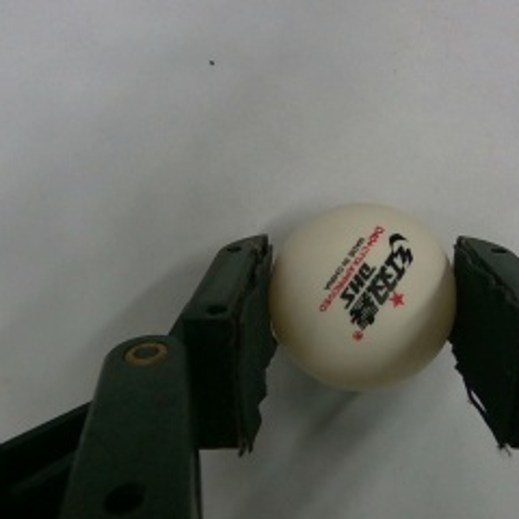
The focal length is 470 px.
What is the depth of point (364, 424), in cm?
12.0
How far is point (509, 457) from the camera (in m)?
0.122
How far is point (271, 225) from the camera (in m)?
0.121
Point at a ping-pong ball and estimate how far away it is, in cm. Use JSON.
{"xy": [364, 277], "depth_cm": 7.6}
